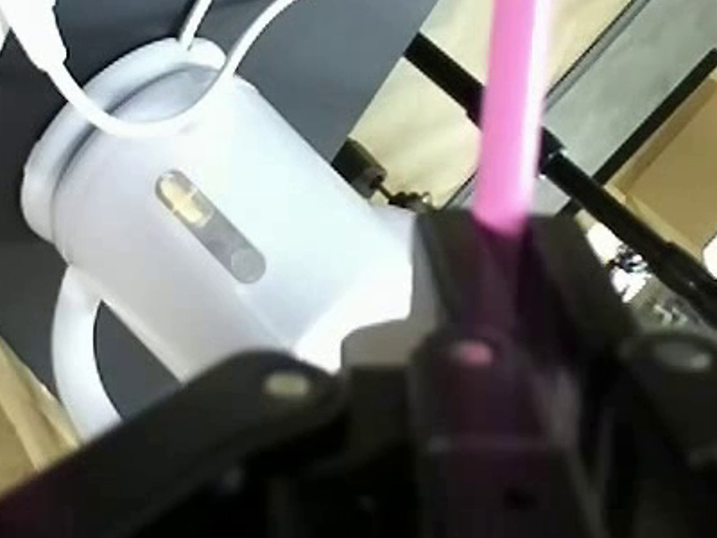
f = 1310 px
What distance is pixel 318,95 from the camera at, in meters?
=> 0.829 m
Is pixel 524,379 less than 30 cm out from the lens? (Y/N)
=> Y
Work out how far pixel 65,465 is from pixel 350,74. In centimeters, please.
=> 74.6 cm
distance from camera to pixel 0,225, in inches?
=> 26.8 in
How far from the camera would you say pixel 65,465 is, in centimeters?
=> 10.9 cm
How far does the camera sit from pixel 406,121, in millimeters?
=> 2700 mm
